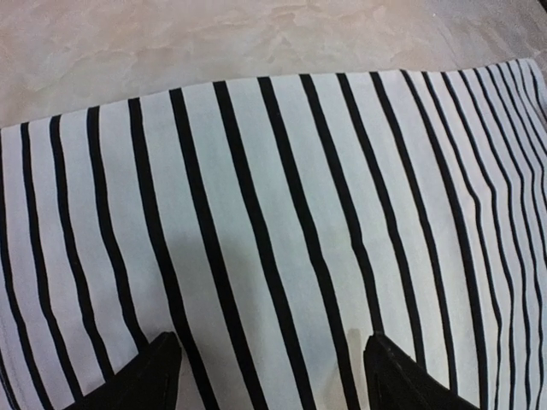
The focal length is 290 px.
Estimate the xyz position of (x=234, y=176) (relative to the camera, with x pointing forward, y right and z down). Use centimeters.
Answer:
(11.2, -1.4, -0.9)

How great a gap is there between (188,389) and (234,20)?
169 millimetres

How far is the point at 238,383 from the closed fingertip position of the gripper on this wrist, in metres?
0.022

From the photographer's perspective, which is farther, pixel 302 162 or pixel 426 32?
pixel 426 32

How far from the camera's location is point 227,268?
0.345ft

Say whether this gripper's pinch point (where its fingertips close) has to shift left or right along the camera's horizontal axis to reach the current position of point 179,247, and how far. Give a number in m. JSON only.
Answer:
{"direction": "left", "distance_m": 0.034}

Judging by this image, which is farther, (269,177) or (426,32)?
(426,32)

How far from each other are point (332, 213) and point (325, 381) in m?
0.070

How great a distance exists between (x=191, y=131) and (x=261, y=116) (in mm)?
30

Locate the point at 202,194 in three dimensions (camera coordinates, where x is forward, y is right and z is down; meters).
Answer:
(0.109, -0.026, -0.002)

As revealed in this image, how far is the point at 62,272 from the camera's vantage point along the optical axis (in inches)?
3.67

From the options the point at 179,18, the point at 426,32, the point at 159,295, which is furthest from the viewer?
the point at 426,32

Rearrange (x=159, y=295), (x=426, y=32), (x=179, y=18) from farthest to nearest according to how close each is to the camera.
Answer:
1. (x=426, y=32)
2. (x=179, y=18)
3. (x=159, y=295)

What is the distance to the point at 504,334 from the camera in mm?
120

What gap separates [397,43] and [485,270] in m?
0.137

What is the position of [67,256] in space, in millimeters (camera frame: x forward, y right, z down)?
(95, -81, 22)

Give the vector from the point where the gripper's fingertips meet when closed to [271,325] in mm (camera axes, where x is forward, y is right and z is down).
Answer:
(11, 0, -6)

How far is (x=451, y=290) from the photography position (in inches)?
4.65

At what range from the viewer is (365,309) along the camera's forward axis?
11.0 cm

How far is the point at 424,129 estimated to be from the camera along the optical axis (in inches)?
5.25

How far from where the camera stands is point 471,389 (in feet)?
0.361

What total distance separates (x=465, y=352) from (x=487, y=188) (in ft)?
0.299

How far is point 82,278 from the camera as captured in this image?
9.4 centimetres

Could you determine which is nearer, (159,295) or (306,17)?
(159,295)

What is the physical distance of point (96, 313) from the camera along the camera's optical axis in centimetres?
9.3

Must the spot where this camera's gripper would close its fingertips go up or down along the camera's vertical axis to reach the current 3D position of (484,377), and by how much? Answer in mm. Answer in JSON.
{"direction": "down", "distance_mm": 48}

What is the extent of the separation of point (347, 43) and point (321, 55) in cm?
1.9
